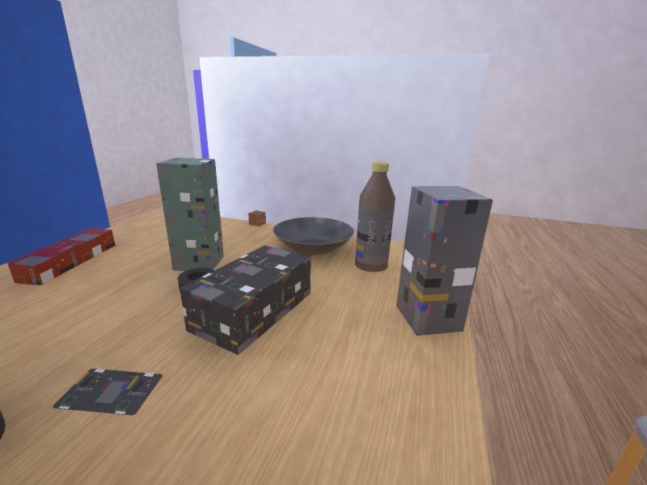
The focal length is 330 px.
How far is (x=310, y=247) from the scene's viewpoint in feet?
2.11

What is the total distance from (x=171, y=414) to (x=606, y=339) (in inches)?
83.35

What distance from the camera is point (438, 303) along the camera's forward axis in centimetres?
43.8

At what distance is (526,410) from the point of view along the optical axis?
1265 millimetres

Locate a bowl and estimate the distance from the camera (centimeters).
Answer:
(313, 234), 77.9 centimeters

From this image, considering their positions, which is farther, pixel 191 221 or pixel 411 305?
pixel 191 221

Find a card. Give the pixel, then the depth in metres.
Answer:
(109, 391), 0.349 metres

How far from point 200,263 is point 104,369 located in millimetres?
249

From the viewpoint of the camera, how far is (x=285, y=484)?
0.27 metres

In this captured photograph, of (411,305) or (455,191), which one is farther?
(411,305)

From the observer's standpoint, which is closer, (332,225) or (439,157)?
(332,225)

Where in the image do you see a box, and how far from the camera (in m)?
(191,212), 0.566 m

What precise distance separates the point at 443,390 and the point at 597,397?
1446mm

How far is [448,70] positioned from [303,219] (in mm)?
533

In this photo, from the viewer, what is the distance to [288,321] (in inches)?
18.70

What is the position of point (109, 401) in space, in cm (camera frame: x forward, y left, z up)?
(33.8, 21.8, -16.2)

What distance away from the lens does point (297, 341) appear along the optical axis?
434mm

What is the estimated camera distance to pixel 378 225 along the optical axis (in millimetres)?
593

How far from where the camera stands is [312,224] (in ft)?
2.60

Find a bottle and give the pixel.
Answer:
(375, 221)

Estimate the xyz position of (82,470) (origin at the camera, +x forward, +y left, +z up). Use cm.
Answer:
(27.5, 20.0, -18.8)
